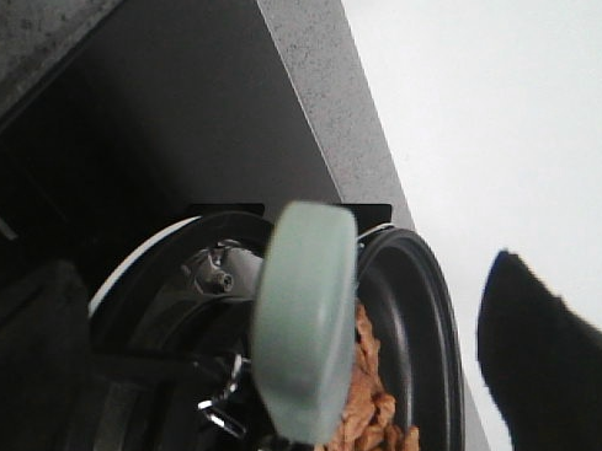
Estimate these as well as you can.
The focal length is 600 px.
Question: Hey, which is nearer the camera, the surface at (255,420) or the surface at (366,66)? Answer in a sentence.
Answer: Of the surface at (255,420) and the surface at (366,66), the one in front from the camera's view is the surface at (255,420).

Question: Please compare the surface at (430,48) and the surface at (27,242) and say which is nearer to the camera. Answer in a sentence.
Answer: Of the surface at (430,48) and the surface at (27,242), nearest the camera position is the surface at (27,242).

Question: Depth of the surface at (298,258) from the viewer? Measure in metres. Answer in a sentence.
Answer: The estimated depth of the surface at (298,258) from the camera is 0.09 m.

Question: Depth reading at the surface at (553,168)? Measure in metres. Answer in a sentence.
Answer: By my estimate, the surface at (553,168) is 0.43 m from the camera.

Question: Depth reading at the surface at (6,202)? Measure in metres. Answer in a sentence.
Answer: The range from the camera to the surface at (6,202) is 0.17 m.

